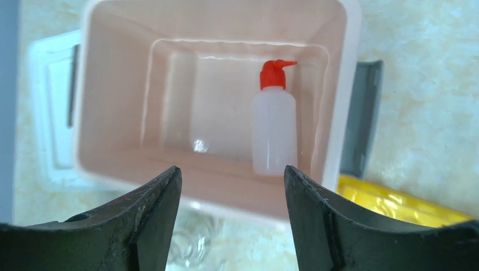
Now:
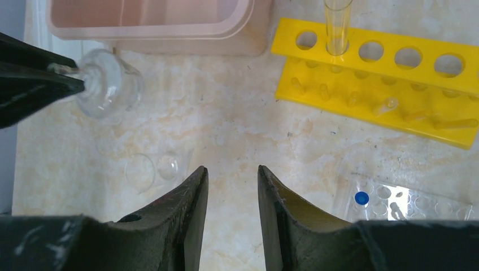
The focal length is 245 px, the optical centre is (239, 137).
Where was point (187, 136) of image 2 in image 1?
[219, 246]
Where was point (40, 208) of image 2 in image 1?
out of view
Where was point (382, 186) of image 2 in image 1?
out of view
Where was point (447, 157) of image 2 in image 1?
out of view
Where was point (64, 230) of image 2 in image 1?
on the gripper
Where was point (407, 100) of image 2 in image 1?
hidden
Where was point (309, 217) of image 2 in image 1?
on the gripper
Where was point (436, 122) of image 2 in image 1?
out of view
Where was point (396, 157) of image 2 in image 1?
out of view
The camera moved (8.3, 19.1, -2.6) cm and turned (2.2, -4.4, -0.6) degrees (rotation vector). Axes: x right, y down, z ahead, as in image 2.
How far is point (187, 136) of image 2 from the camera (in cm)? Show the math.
Same point in image 1: (219, 246)
Lens distortion: small
With the camera's turn undone = (219, 246) rotated by (-2.2, 4.4, 0.6) degrees = (236, 257)
Shift in y = 257 - 136 = 121 px
Pixels from centre = 257 - 137 = 120 px
Depth = (focal length * move down - pixels from centre * move ahead) / shift = (245 * 19.1 - 120 * (-2.6)) / 121 = (4679.5 - (-312)) / 121 = 4991.5 / 121 = 41.3 cm
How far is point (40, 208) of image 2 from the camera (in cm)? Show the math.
Same point in image 1: out of view, so can't triangulate
Depth ~ 55.0 cm
